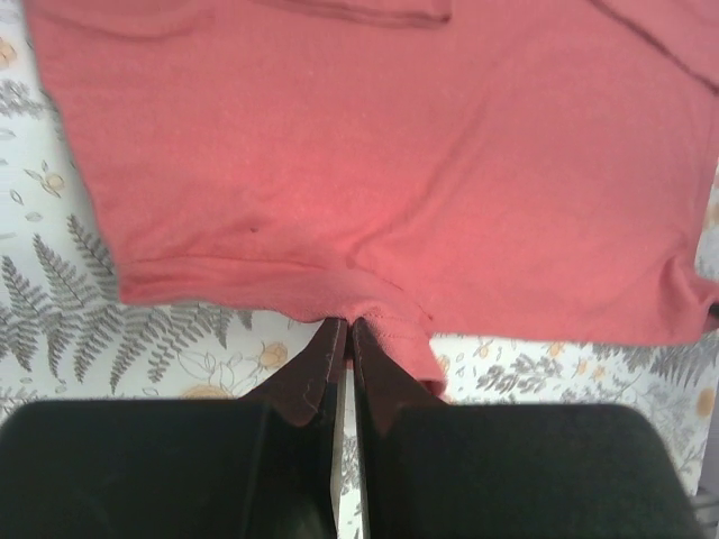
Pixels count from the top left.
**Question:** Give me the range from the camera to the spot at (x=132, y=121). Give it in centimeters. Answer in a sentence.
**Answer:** Along the camera's viewing axis, the spot at (x=132, y=121) is 24.3 cm out.

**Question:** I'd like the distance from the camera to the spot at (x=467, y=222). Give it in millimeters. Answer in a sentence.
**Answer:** The spot at (x=467, y=222) appears at a camera distance of 355 mm.

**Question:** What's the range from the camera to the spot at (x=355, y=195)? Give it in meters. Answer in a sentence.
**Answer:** The range from the camera to the spot at (x=355, y=195) is 0.308 m.

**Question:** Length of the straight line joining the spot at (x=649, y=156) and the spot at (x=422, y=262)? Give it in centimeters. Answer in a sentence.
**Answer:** The 3D distance between the spot at (x=649, y=156) and the spot at (x=422, y=262) comes to 29.8 cm.

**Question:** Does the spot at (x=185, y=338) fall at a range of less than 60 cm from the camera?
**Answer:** Yes.

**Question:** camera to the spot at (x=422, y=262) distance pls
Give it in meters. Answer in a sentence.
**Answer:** The spot at (x=422, y=262) appears at a camera distance of 0.339 m.

